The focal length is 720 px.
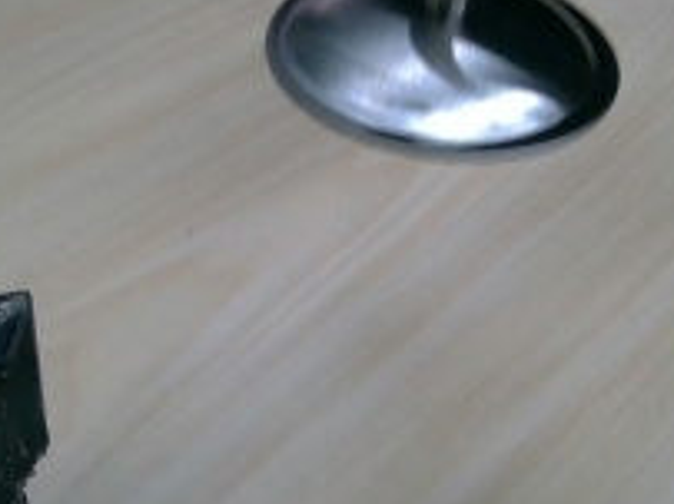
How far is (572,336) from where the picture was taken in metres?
0.22

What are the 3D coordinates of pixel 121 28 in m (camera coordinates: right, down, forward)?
(-0.094, -0.097, 0.313)

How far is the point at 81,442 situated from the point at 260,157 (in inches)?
4.72

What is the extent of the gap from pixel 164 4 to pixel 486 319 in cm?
21.1

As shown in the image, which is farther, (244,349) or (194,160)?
(194,160)

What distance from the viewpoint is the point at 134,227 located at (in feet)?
0.77

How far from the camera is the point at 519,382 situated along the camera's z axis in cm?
20.5

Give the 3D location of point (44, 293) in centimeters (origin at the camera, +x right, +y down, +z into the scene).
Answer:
(-8.9, 1.3, 21.6)

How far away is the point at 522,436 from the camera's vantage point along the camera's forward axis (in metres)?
0.19

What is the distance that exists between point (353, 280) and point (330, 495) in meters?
0.07

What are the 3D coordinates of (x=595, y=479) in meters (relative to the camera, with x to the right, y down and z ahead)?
(0.067, 0.059, 0.187)

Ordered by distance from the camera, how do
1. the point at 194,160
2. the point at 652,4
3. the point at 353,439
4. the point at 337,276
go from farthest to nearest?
the point at 652,4 > the point at 194,160 > the point at 337,276 > the point at 353,439

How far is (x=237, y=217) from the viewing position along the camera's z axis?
0.24m

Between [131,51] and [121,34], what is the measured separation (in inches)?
0.52

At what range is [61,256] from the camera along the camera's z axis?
22.5 centimetres

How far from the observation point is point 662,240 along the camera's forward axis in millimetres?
245

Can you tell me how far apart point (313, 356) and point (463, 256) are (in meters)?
0.06

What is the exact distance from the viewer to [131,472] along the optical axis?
0.590ft

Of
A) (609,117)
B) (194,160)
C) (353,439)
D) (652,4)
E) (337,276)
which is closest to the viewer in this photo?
(353,439)

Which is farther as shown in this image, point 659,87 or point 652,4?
point 652,4

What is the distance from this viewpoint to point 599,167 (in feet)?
0.88

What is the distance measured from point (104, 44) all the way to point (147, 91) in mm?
39

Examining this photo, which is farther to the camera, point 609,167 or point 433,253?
point 609,167
